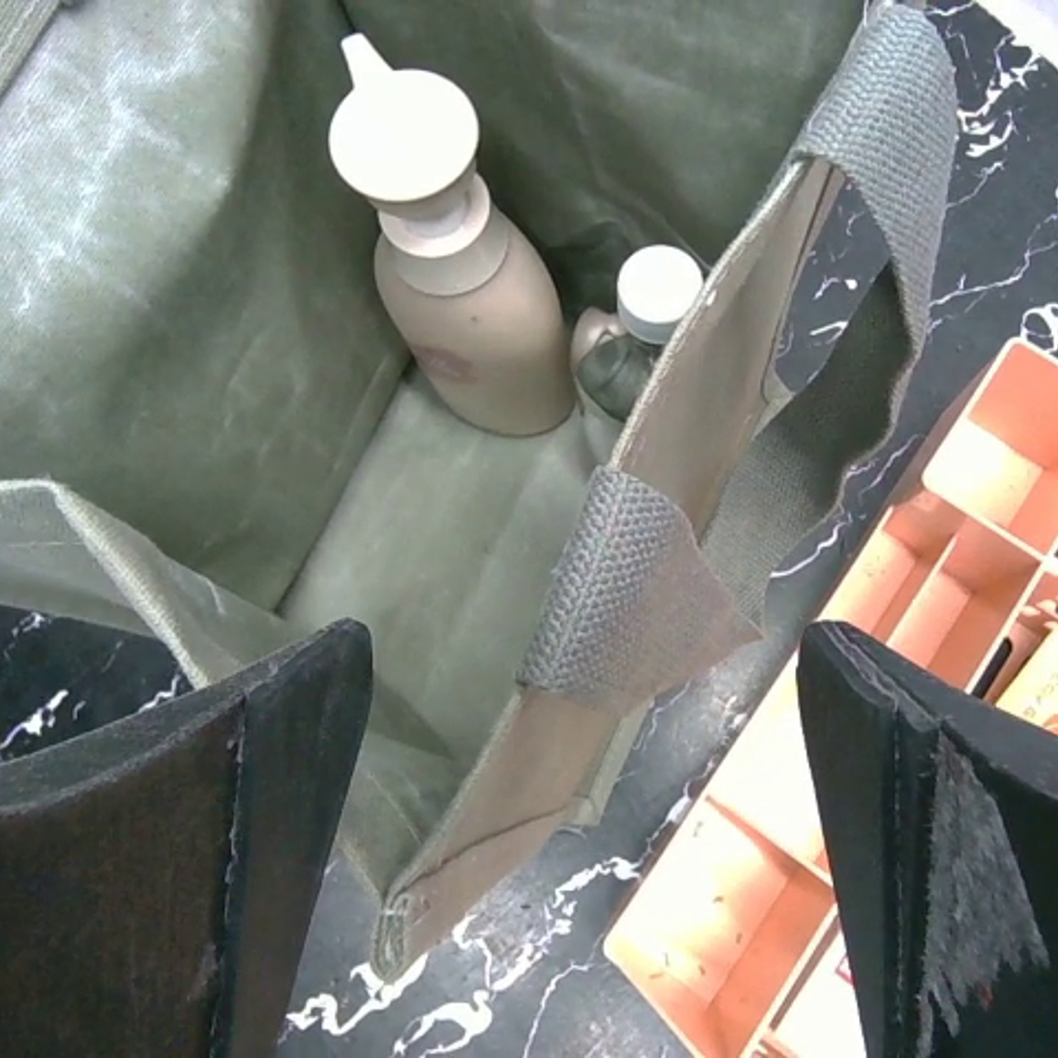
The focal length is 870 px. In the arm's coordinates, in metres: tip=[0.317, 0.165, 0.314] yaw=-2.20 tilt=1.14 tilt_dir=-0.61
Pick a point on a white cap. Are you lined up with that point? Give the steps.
White cap: pixel (657, 285)
Going straight down, the gripper lands at: (584, 634)
Offset right in the picture ≈ 0.017 m
Offset up in the picture ≈ 0.142 m
Picture right, in the arm's axes = (cos(yaw), sin(yaw)) = (cos(-2.20), sin(-2.20)) = (-0.589, -0.808)
Picture up, in the arm's axes = (-sin(yaw), cos(yaw)) = (0.808, -0.589)
Move = offset right × picture right + offset up × picture up = 0.017 × (-0.589, -0.808) + 0.142 × (0.808, -0.589) = (0.105, -0.097) m
New position = tip + move = (0.317, 0.165) + (0.105, -0.097) = (0.422, 0.068) m
Distance to move = √(0.105² + (-0.097)²) = 0.143 m
Lined up (within 0.02 m)? 0.143 ≥ 0.02, so no
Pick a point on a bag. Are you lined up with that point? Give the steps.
Bag: pixel (192, 450)
Going straight down, the gripper lands at: (584, 634)
Offset right in the picture ≈ -0.152 m
Offset up in the picture ≈ 0.088 m
Picture right, in the arm's axes = (cos(yaw), sin(yaw)) = (cos(-2.20), sin(-2.20)) = (-0.589, -0.808)
Picture up, in the arm's axes = (-sin(yaw), cos(yaw)) = (0.808, -0.589)
Move = offset right × picture right + offset up × picture up = -0.152 × (-0.589, -0.808) + 0.088 × (0.808, -0.589) = (0.161, 0.071) m
New position = tip + move = (0.317, 0.165) + (0.161, 0.071) = (0.478, 0.236) m
Distance to move = √(0.161² + 0.071²) = 0.176 m
Lined up (within 0.02 m)? 0.176 ≥ 0.02, so no
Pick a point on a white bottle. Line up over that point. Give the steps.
White bottle: pixel (466, 287)
Going straight down, the gripper lands at: (584, 634)
Offset right in the picture ≈ -0.057 m
Offset up in the picture ≈ 0.156 m
Picture right, in the arm's axes = (cos(yaw), sin(yaw)) = (cos(-2.20), sin(-2.20)) = (-0.589, -0.808)
Picture up, in the arm's axes = (-sin(yaw), cos(yaw)) = (0.808, -0.589)
Move = offset right × picture right + offset up × picture up = -0.057 × (-0.589, -0.808) + 0.156 × (0.808, -0.589) = (0.160, -0.046) m
New position = tip + move = (0.317, 0.165) + (0.160, -0.046) = (0.477, 0.119) m
Distance to move = √(0.160² + (-0.046)²) = 0.166 m
Lined up already (within 0.02 m)? 0.166 ≥ 0.02, so no
